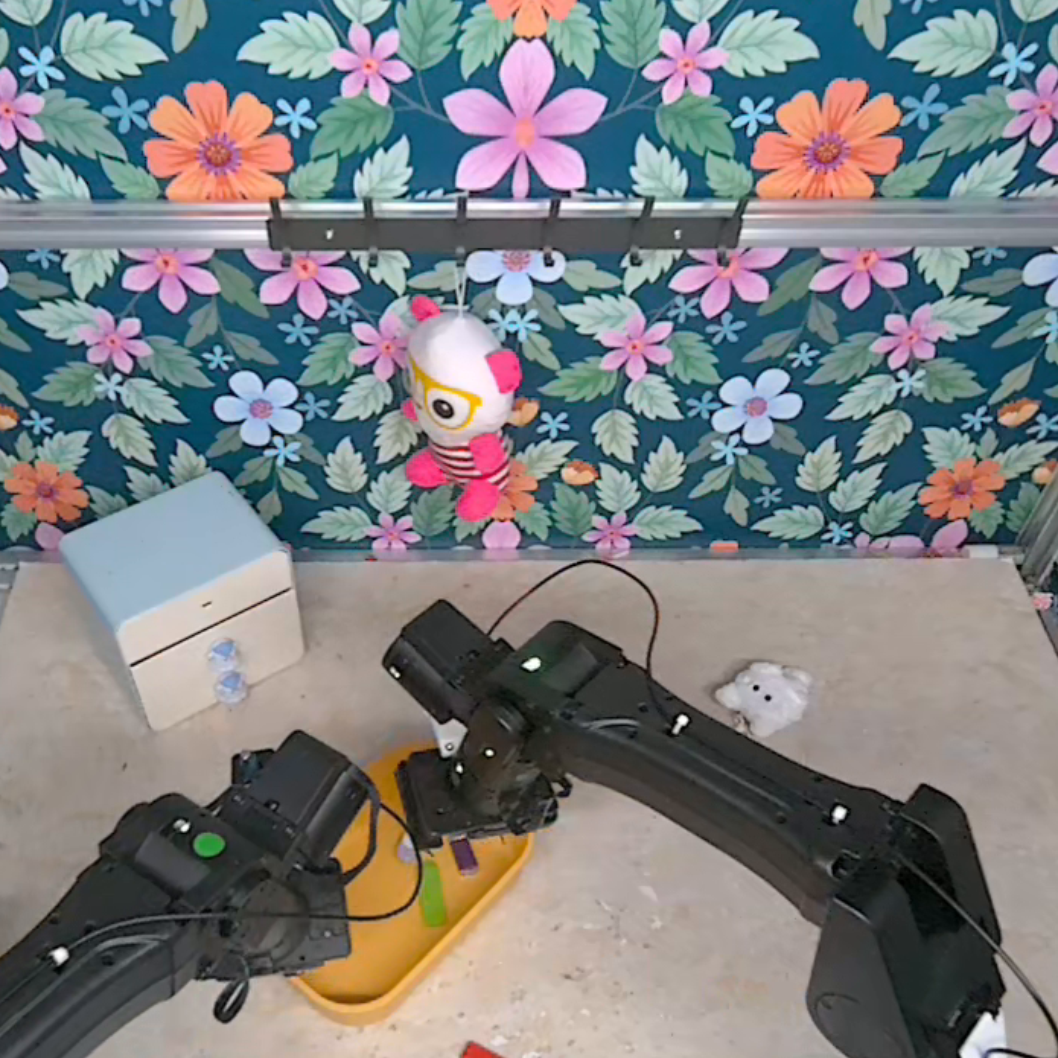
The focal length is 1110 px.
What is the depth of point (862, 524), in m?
1.24
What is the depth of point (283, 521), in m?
1.23
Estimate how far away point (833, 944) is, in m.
0.54
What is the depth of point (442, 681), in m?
0.73
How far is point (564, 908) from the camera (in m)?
0.96
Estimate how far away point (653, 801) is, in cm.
62.1
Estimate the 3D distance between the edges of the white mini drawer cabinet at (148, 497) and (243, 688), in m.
0.20
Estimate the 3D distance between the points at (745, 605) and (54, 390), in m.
0.74
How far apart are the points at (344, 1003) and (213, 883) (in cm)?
34.5
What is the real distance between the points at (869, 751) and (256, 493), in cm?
68.1
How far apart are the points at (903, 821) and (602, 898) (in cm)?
44.3
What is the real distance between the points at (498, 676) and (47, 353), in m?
0.65
